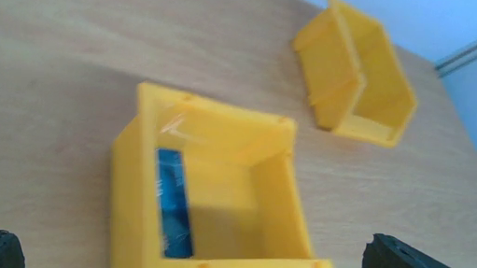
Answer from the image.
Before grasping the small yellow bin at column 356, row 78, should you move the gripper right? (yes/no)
yes
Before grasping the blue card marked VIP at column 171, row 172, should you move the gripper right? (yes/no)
no
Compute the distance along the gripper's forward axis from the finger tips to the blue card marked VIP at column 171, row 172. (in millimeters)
174 millimeters
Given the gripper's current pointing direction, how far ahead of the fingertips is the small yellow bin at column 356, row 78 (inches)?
12.6 inches
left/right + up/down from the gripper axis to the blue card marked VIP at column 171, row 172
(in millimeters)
left 19 millimeters, then down 88 millimeters
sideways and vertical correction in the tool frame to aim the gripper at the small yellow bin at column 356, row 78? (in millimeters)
right 180 millimeters, then down 59 millimeters
